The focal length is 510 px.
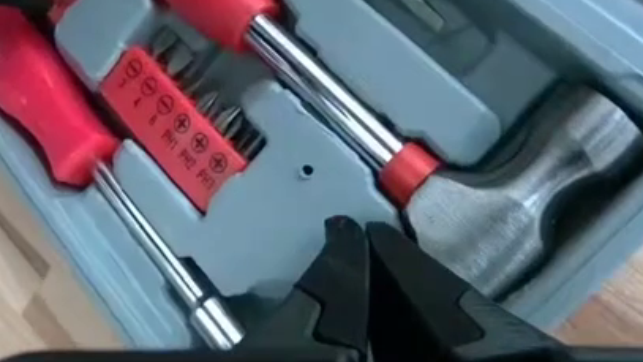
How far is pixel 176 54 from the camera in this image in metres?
0.127

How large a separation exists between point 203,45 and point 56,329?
0.088 meters

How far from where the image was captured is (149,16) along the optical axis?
12.7 centimetres

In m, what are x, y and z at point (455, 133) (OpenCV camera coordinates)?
(0.027, -0.009, 0.101)

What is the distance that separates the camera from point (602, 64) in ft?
0.300

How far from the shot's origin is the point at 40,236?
0.144 m

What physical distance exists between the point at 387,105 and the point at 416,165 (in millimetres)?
14

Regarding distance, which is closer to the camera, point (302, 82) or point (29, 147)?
point (302, 82)

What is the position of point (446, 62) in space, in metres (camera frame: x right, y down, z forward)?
(0.026, -0.025, 0.107)

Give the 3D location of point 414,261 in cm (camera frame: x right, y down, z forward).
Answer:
(1.5, 1.3, 8.4)

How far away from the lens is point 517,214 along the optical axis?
0.094 meters

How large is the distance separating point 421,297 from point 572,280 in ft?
0.127

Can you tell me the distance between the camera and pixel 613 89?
0.303 feet

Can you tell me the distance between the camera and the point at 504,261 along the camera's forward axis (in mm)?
96

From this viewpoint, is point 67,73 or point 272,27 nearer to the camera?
point 272,27

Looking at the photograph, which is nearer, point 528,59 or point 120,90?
point 528,59

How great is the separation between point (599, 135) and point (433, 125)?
3.0 centimetres

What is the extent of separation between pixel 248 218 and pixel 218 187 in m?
0.011

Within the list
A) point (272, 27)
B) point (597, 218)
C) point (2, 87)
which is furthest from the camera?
point (2, 87)

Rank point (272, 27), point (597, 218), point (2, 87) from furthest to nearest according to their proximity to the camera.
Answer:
point (2, 87) → point (272, 27) → point (597, 218)

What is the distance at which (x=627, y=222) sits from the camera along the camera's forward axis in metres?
0.091

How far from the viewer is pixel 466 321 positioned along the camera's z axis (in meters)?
0.064

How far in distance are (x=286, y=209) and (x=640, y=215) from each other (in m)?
0.068
